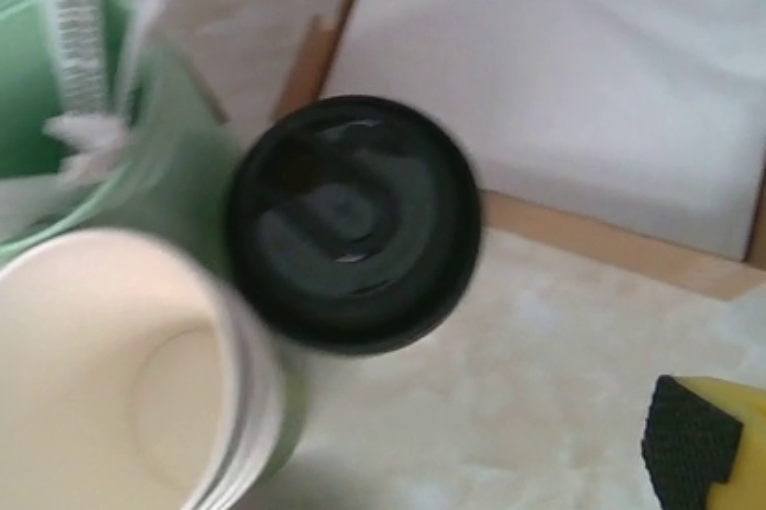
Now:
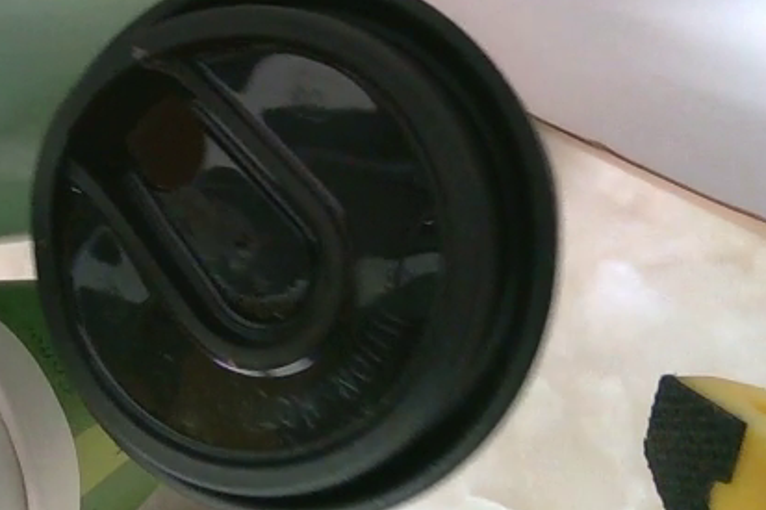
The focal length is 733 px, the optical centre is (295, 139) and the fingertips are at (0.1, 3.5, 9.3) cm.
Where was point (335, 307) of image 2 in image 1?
[391, 227]
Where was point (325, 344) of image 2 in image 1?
[387, 243]
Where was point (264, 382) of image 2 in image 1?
[361, 266]
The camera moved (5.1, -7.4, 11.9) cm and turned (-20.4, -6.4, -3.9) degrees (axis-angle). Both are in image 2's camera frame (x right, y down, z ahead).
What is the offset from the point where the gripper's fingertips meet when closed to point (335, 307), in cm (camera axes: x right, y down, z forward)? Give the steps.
Same point in image 1: (391, 227)
Lens distortion: small
With the camera's turn undone = (391, 227) rotated by (20.4, 6.4, 3.9) degrees = (482, -29)
Disparity in y = -29 − 307 = -336 px
Pixels from centre = -29 − 139 = -168 px
Depth = (focal length × move down − pixels from centre × move ahead) ÷ disparity = (733 × (-7.4) − (-168) × 11.9) ÷ (-336) = (-5424.2 − (-1999.2)) ÷ (-336) = -3425 ÷ (-336) = 10.2 cm
Right of the camera = (x − centre x) × depth ÷ focal length = (335 − 295) × 10.2 ÷ 733 = 0.6 cm
Down from the camera = (y − centre y) × depth ÷ focal length = (307 − 139) × 10.2 ÷ 733 = 2.3 cm
From the fingertips = (right, down, depth) − fingertips = (0.6, 2.3, 10.2) − (0.1, 3.5, 9.3) = (0.5, -1.2, 0.9) cm
If I closed now, would that point be between the fingertips? maybe
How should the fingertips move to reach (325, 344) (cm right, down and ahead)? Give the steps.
Same point in image 1: (387, 243)
Lens distortion: small
With the camera's turn undone = (387, 243) rotated by (20.4, 6.4, 3.9) degrees = (476, -13)
Disparity in y = -13 − 344 = -357 px
Pixels from centre = -13 − 139 = -152 px
Depth = (focal length × move down − pixels from centre × move ahead) ÷ disparity = (733 × (-7.4) − (-152) × 11.9) ÷ (-357) = (-5424.2 − (-1808.8)) ÷ (-357) = -3615.4 ÷ (-357) = 10.1 cm
Right of the camera = (x − centre x) × depth ÷ focal length = (325 − 295) × 10.1 ÷ 733 = 0.4 cm
Down from the camera = (y − centre y) × depth ÷ focal length = (344 − 139) × 10.1 ÷ 733 = 2.8 cm
From the fingertips = (right, down, depth) − fingertips = (0.4, 2.8, 10.1) − (0.1, 3.5, 9.3) = (0.3, -0.7, 0.8) cm
If I closed now, would that point be between the fingertips? maybe
